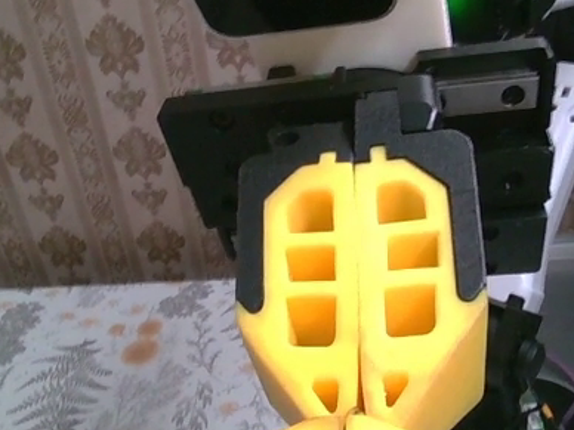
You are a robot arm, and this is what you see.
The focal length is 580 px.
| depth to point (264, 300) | 11.7cm |
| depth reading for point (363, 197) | 12.3cm |
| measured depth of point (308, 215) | 12.9cm |
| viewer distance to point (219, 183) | 16.0cm |
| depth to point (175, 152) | 15.4cm |
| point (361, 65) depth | 15.9cm |
